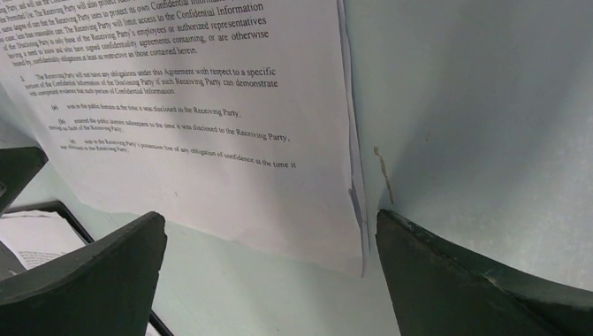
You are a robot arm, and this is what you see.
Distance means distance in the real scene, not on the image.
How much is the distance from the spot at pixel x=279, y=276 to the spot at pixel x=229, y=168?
2.9 in
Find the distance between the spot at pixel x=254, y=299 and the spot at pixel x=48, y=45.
7.2 in
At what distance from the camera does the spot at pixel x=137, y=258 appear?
4.4 in
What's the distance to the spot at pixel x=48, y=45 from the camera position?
7.0 in
